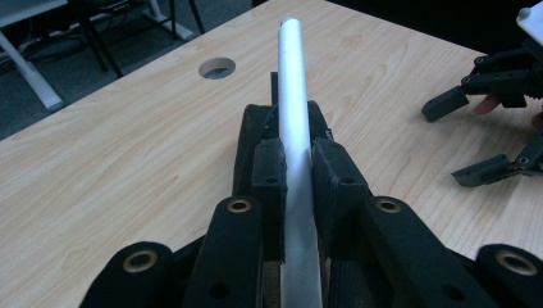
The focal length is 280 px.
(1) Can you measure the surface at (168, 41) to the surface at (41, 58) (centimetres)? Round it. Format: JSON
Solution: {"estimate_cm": 72}
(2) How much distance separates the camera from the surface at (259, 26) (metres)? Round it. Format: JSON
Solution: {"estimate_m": 0.44}
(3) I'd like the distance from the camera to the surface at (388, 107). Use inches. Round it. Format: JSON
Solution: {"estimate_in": 12}
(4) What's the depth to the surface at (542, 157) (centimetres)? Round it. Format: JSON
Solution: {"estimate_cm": 21}
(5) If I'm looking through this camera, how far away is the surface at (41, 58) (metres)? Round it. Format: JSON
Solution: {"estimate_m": 1.57}
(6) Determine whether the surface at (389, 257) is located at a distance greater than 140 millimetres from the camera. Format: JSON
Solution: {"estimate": false}
